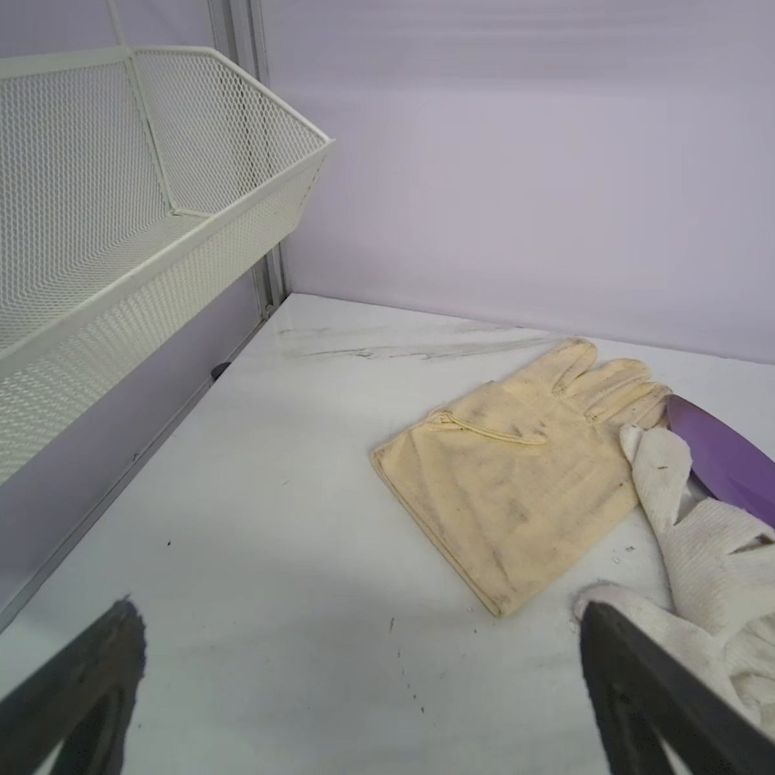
[request] In a swap of the cream glove at [515, 470] and the white knit glove at [730, 570], is the white knit glove at [730, 570]'s trip across the image toward the left or right?
[reply] left
[request] To approach the white knit glove at [730, 570] from the side facing the cream glove at [515, 470], do I come in from the right or left, in the camera view?
[reply] left
